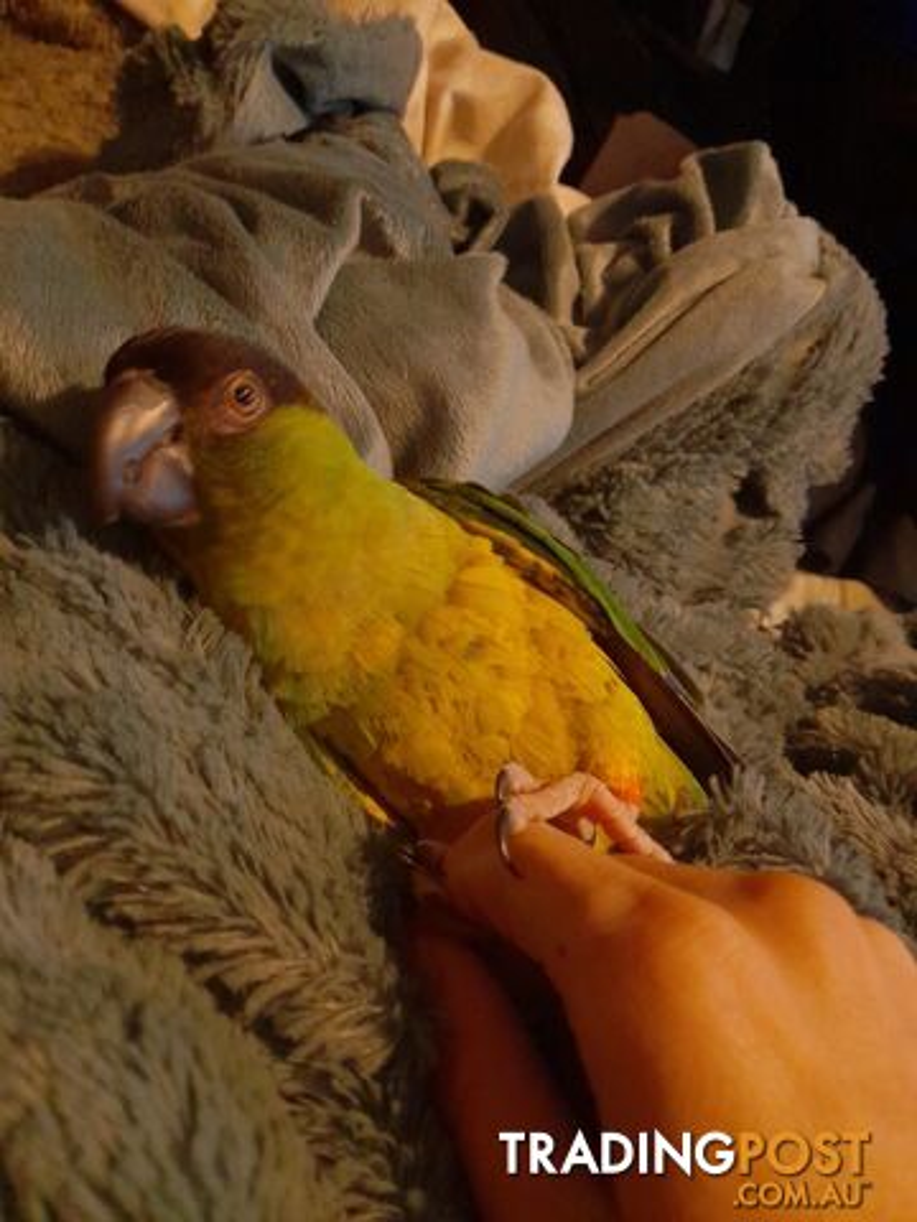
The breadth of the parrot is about 6.8 cm.
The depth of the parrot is 42.4 cm.
